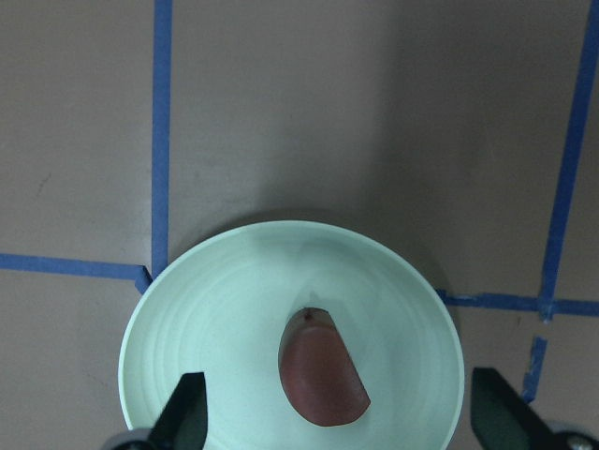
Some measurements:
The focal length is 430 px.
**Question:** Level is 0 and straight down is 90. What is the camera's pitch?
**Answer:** 80 degrees.

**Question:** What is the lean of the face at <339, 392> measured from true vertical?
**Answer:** 80 degrees.

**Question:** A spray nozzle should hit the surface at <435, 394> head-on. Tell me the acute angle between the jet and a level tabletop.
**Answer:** 52 degrees.

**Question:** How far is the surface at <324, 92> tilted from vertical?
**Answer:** 90 degrees.

